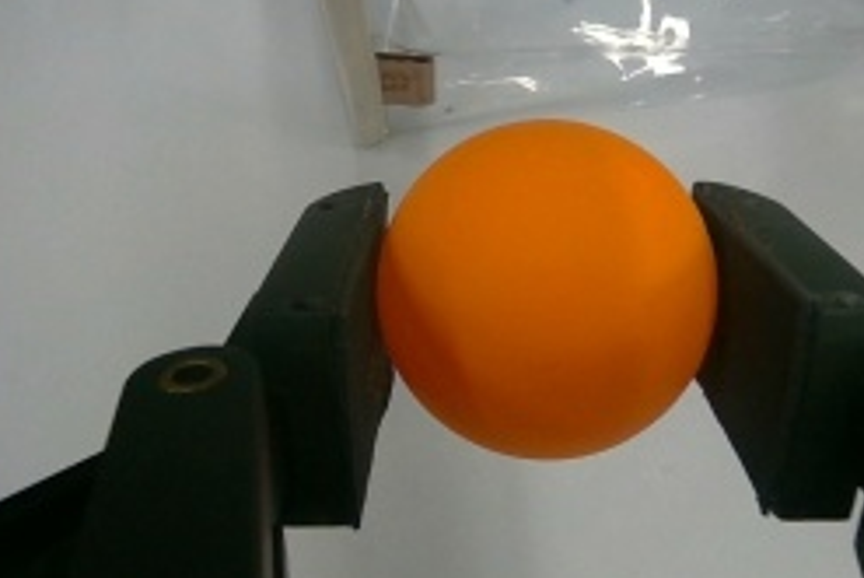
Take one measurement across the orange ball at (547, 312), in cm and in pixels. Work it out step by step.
Physical size ≈ 4.3 cm
Opposite edges: (547, 120), (547, 457)
Size in the image = 457 - 120 = 337 px
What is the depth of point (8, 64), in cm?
29.9
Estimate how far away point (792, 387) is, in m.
0.078
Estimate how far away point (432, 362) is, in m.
0.091
